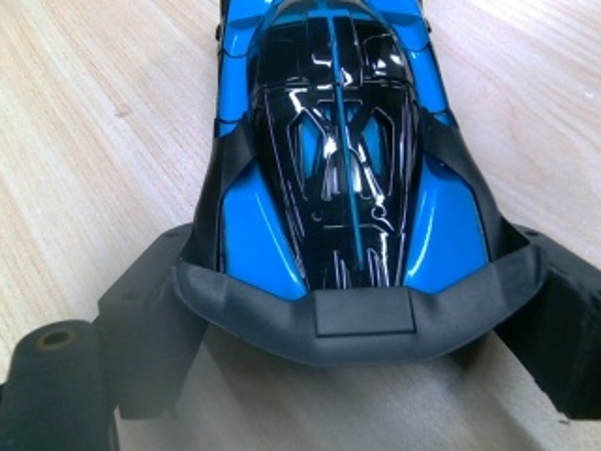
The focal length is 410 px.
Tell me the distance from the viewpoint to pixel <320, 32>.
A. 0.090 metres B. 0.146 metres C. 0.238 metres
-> A.
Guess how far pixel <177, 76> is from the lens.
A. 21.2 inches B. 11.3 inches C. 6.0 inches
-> C.
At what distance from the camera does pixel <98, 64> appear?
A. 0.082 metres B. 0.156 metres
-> B.
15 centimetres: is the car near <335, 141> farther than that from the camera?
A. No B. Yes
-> A.
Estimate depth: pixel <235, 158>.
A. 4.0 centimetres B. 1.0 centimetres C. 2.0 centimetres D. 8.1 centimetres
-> D.
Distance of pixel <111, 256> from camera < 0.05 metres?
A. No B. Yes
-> A.
